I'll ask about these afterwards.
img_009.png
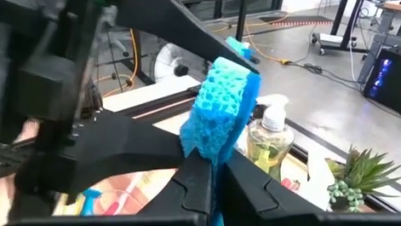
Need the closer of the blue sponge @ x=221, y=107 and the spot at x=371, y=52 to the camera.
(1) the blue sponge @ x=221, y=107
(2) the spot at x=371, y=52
(1) the blue sponge @ x=221, y=107
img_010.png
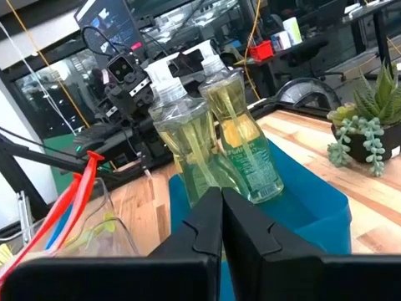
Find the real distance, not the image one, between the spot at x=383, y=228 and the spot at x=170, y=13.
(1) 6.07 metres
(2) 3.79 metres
(2) 3.79 metres
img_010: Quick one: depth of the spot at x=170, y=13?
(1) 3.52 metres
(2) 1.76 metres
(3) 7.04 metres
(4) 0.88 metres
(1) 3.52 metres
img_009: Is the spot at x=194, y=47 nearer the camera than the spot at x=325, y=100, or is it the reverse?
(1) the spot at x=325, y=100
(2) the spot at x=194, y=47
(2) the spot at x=194, y=47
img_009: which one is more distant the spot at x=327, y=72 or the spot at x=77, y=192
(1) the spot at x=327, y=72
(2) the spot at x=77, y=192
(1) the spot at x=327, y=72
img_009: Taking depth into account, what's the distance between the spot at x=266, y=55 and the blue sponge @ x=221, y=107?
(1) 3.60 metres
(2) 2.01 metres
(1) 3.60 metres
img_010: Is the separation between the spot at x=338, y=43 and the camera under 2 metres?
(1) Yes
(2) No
(2) No
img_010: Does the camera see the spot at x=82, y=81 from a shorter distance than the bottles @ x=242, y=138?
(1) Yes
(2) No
(2) No
